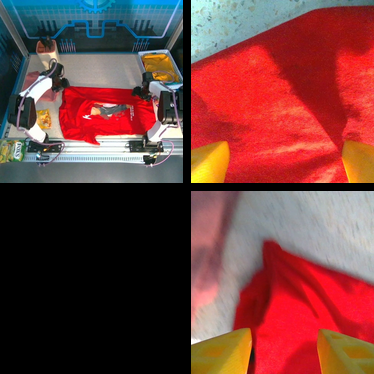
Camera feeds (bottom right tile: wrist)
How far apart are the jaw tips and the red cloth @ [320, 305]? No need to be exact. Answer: My estimate: 11 cm.
